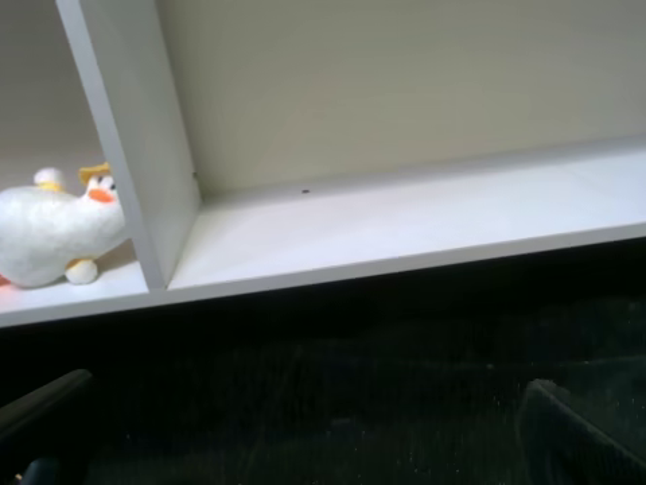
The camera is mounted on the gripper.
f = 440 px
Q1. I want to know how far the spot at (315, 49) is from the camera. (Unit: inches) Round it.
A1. 17 in

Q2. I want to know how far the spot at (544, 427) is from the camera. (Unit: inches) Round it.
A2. 3 in

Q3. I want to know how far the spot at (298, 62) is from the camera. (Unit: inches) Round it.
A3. 17 in

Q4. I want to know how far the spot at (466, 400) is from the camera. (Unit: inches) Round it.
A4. 12 in

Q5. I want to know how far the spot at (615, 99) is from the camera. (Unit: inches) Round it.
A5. 19 in

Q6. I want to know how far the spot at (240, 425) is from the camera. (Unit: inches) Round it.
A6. 12 in

